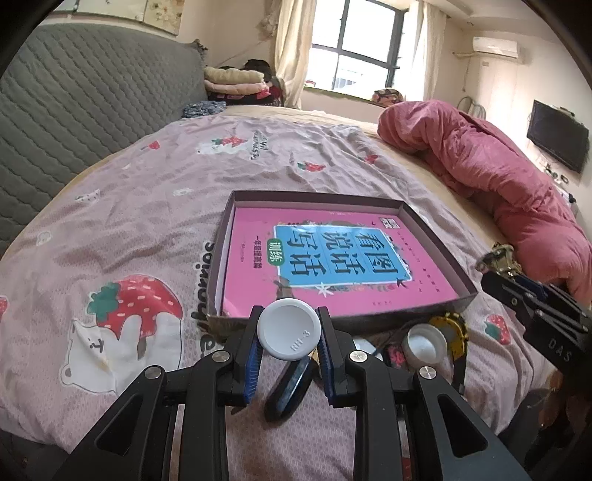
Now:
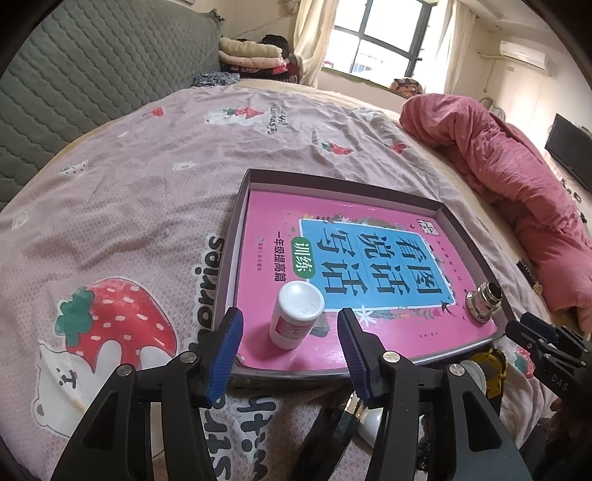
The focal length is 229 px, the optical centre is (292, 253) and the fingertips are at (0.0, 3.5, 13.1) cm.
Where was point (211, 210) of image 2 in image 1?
[206, 224]
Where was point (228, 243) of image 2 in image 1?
[217, 246]
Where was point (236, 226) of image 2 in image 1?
[224, 234]
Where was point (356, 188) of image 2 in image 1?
[324, 198]
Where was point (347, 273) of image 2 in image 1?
[310, 260]
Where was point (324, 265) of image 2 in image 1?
[292, 256]
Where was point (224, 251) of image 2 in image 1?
[214, 252]
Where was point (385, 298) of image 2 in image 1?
[341, 277]
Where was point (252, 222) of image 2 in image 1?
[237, 230]
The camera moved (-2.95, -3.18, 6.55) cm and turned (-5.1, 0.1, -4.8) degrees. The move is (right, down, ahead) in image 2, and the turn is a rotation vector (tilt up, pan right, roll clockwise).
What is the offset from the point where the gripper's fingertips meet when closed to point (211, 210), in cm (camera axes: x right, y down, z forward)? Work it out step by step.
Same point in image 1: (206, 224)
Lens distortion: too large to triangulate
Estimated depth: about 23.3 cm
Right of the camera: about -8.7 cm
Down from the camera: about -4.6 cm
From the fingertips = (right, down, depth) - fingertips = (-8.7, -4.6, 23.3) - (0.0, 3.5, 13.1) = (-8.7, -8.1, 10.2) cm
Would the fingertips close on that exact spot? no
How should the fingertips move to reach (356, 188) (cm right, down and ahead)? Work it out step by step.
Same point in image 1: (324, 198)
Lens distortion: too large to triangulate
Estimated depth: about 28.3 cm
Right of the camera: about 8.4 cm
Down from the camera: about -8.6 cm
From the fingertips = (right, down, depth) - fingertips = (8.4, -8.6, 28.3) - (0.0, 3.5, 13.1) = (8.4, -12.1, 15.2) cm
Would the fingertips close on that exact spot? no
